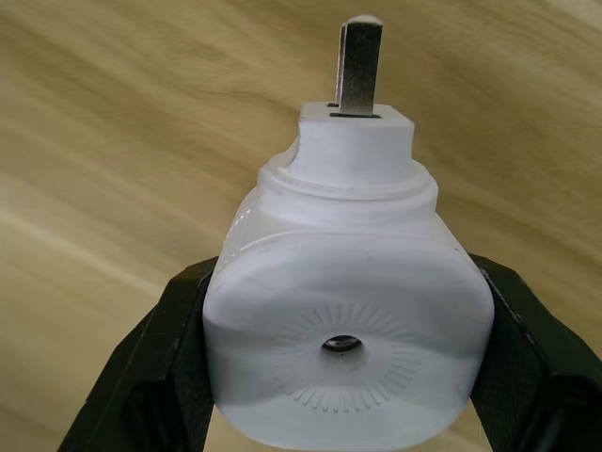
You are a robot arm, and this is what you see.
**Between the spot at pixel x=261, y=254 and the spot at pixel x=45, y=117, how much farther out is the latter?
A: 0.037 m B: 0.025 m C: 0.057 m D: 0.086 m**
C

